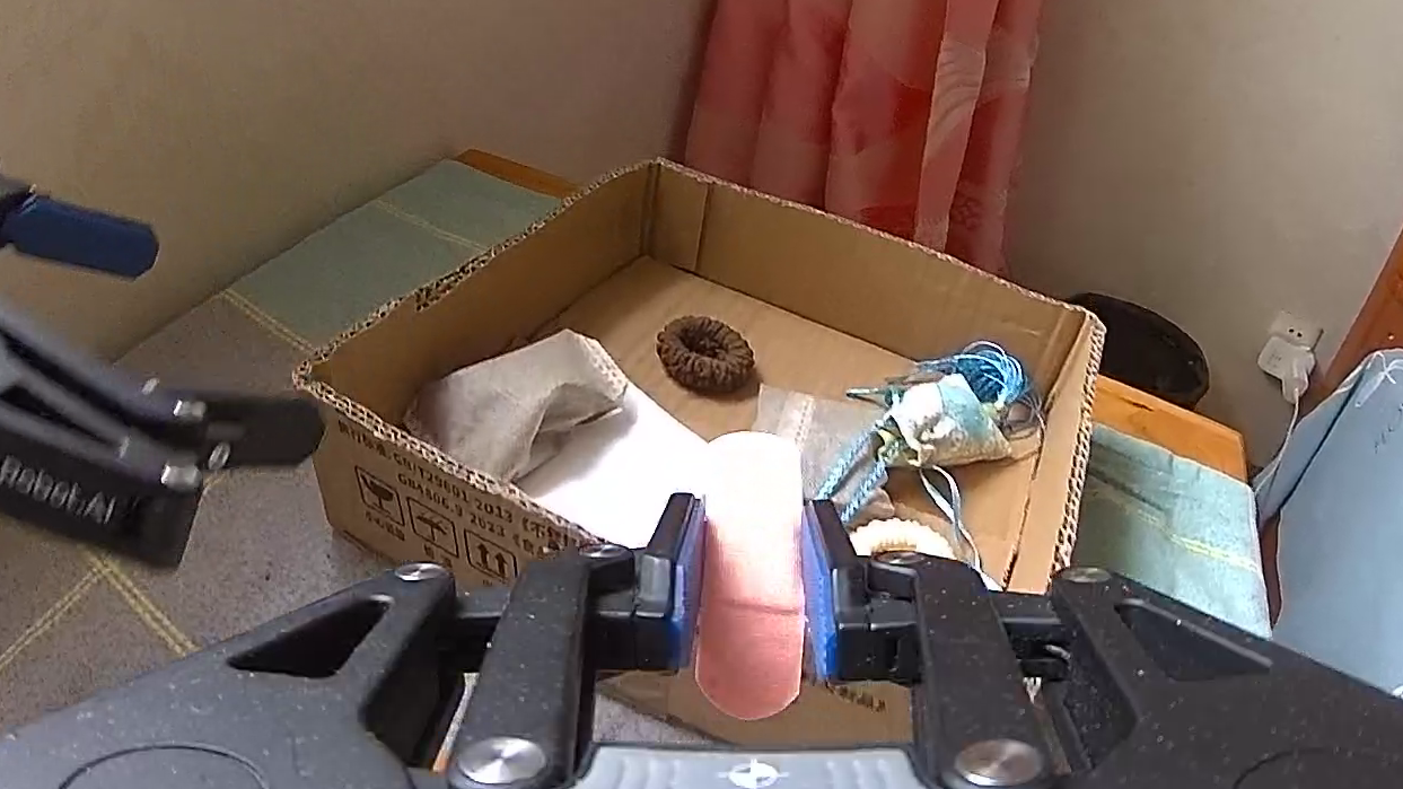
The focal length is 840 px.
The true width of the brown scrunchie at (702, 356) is 2 inches.
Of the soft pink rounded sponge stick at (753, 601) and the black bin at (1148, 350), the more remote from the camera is the black bin.
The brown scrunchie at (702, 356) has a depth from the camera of 16 inches.
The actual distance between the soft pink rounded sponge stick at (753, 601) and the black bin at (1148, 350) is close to 46 inches.
